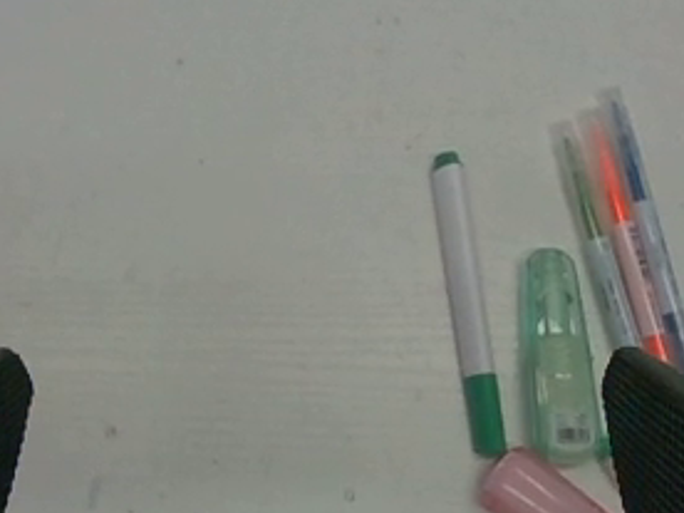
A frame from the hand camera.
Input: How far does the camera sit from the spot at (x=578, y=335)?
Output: Around 0.377 meters.
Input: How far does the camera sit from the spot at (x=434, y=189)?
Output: Around 0.397 meters.
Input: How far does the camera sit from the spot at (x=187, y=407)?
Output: Around 0.366 meters.
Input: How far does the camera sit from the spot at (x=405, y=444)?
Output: Around 0.370 meters.
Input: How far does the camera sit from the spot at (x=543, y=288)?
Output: Around 0.383 meters.
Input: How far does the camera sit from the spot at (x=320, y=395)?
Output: Around 0.372 meters.
